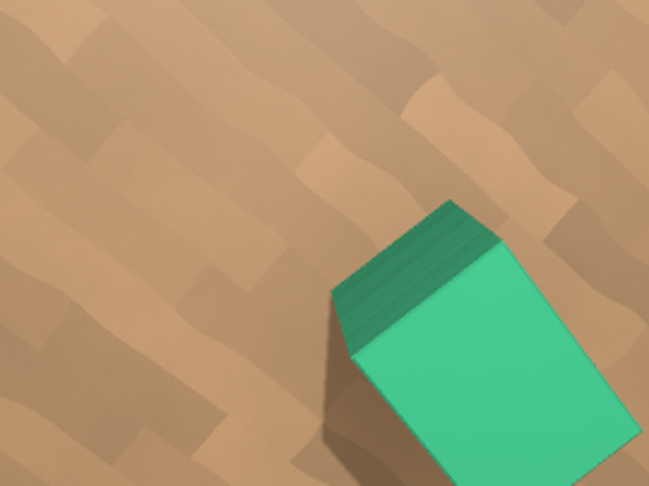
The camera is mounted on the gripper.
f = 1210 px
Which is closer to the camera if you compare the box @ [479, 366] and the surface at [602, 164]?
Should be the box @ [479, 366].

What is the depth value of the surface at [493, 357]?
I'd say 0.315 meters.

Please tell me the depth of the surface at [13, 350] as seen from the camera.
It's 0.405 meters away.

